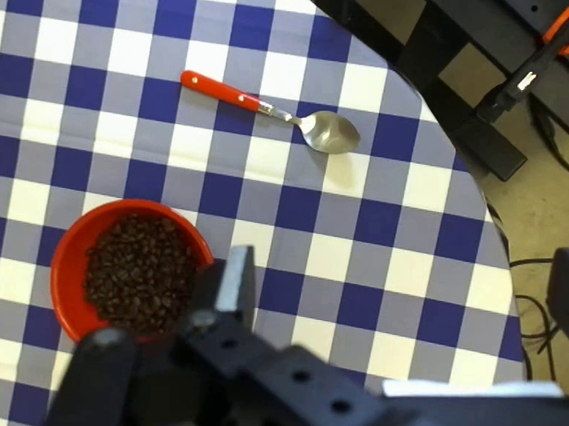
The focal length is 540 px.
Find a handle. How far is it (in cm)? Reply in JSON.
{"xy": [195, 81], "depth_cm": 54.5}
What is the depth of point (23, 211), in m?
0.580
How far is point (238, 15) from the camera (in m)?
0.549
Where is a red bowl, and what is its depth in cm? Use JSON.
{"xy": [67, 265], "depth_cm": 52.3}
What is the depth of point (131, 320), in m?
0.551
